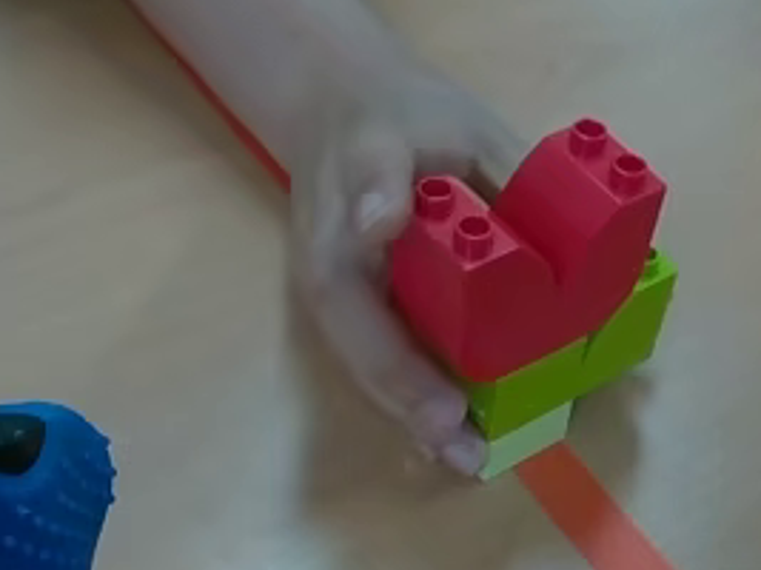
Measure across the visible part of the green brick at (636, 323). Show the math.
Physical span ≈ 4.6 cm
Edge pixels: (588, 392), (674, 271)
Apparent span = √((674 − 588)² + (392 − 271)²) = 148 px
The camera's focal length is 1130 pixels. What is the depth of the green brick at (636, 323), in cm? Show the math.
Distance = focal length × physical span ÷ apparent span = 1130 × 4.6 ÷ 148 = 35.1 cm
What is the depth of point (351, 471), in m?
0.34
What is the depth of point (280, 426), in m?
0.35
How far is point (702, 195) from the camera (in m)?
0.42
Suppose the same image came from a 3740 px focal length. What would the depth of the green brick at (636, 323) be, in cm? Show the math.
Distance = focal length × physical span ÷ apparent span = 3740 × 4.6 ÷ 148 = 116.2 cm
